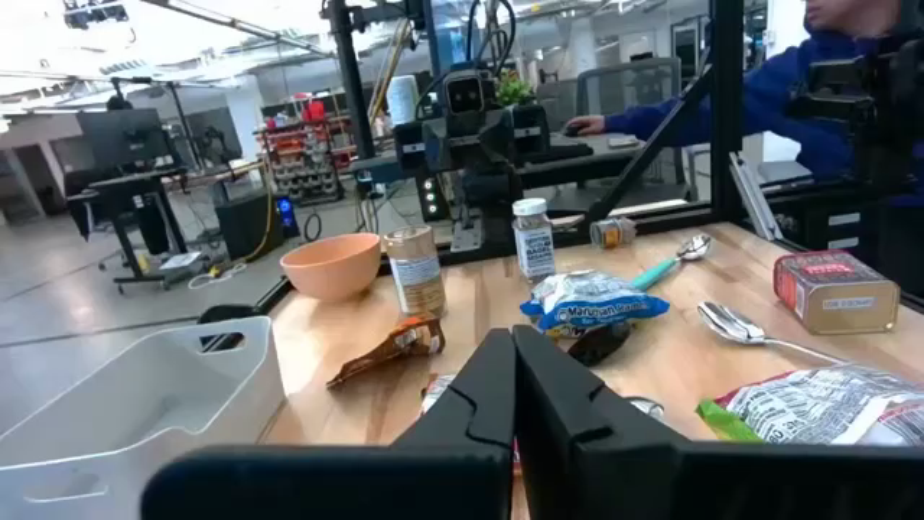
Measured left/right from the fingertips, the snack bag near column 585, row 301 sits 4 in right.
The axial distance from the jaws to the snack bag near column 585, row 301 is 12 in.
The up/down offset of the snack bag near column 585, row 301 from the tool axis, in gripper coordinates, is 5 in down.
